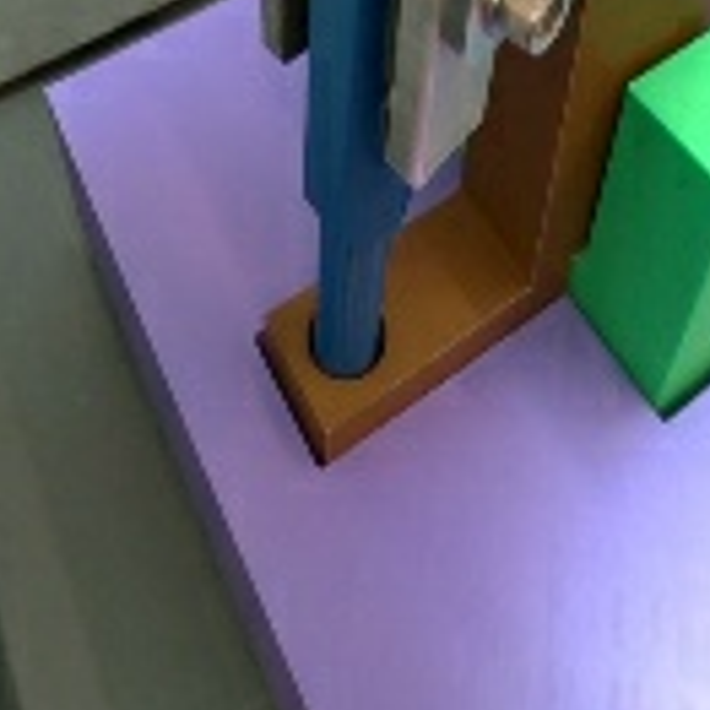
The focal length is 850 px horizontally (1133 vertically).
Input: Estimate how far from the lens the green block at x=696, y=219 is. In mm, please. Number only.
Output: 174
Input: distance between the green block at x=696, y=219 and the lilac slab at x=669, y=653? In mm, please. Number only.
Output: 67
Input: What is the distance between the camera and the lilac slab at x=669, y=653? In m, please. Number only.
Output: 0.182
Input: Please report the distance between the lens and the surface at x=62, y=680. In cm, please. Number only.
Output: 23.2
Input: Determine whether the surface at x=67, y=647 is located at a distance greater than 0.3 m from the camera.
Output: Nope.
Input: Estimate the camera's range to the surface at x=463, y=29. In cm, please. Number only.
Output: 11.9
